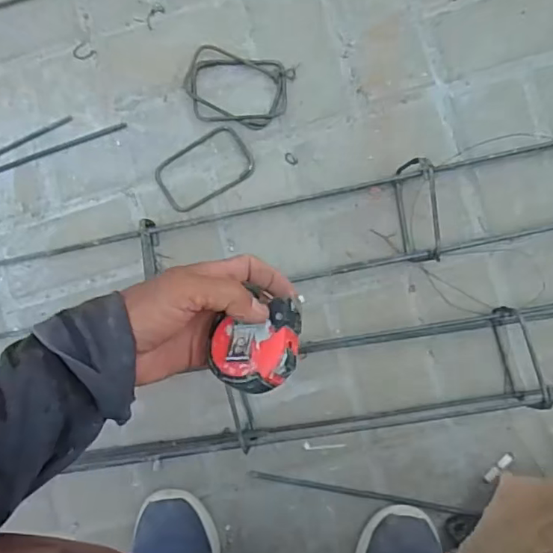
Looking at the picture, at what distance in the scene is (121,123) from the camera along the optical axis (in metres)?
0.738

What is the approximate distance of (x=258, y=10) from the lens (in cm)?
72.5

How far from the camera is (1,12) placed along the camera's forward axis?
0.762m

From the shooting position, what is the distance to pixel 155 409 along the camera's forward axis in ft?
2.403

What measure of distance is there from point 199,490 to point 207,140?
18.34 inches

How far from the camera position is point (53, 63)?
0.748 meters

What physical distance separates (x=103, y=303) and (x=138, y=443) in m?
0.414

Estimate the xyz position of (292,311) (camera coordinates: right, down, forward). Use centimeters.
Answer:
(1.2, 2.7, 41.5)

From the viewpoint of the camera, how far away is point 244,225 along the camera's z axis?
72.2 centimetres

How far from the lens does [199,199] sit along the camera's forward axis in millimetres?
732

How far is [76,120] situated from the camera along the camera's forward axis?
2.437ft

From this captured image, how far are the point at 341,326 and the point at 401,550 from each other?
282 millimetres

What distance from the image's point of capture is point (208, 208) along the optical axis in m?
0.732

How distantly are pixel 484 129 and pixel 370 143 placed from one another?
14.4cm

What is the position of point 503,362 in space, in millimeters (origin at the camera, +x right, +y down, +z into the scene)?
(287, 109, 694)

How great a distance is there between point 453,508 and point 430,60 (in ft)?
1.893

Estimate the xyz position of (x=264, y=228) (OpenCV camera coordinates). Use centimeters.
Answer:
(-1.5, -6.4, 72.3)

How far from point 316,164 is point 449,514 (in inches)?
19.10
